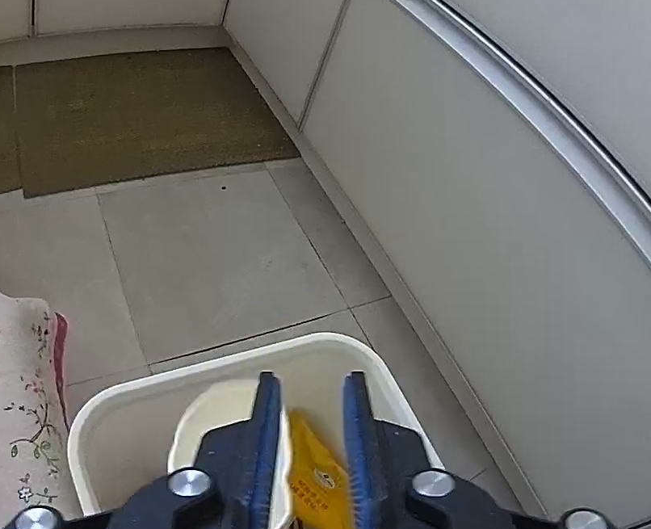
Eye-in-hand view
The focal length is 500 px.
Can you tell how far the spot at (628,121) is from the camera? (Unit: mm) 359
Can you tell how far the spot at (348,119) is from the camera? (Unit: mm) 694
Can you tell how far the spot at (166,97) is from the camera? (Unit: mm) 898
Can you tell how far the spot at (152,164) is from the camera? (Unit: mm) 782
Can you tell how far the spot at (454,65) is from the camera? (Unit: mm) 510
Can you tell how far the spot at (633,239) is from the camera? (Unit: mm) 376
